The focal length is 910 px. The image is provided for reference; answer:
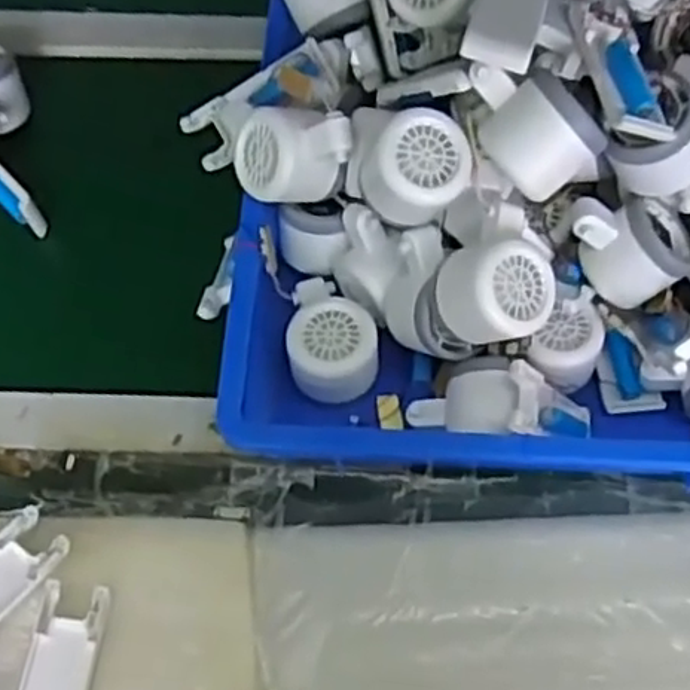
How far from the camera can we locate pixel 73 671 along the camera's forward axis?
53.0 centimetres

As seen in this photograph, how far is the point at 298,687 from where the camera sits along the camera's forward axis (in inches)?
20.92

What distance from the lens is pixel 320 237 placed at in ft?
2.046

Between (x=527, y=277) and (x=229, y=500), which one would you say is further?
(x=229, y=500)

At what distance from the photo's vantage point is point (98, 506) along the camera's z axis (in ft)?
1.959

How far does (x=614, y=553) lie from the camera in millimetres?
553

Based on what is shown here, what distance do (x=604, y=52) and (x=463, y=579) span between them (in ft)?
1.065

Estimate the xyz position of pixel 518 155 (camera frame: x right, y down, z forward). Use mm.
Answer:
(99, -107, 514)

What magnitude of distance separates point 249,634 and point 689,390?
12.40 inches

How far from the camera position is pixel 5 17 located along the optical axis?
2.645 feet

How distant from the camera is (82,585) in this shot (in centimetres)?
55.0

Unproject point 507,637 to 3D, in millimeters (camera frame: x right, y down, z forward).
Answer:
(99, 178, 539)

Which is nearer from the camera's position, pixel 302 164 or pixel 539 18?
pixel 539 18

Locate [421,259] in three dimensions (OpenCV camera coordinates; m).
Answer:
(0.048, -0.052, 0.561)

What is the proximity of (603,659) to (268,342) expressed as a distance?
0.941 ft

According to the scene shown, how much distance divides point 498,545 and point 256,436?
0.552 ft

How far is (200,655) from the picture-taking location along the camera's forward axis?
0.536 metres

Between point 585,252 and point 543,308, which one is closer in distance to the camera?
point 543,308

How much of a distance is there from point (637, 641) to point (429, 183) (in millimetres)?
300

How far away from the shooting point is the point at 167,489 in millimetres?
596

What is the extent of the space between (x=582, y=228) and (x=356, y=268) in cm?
15.2
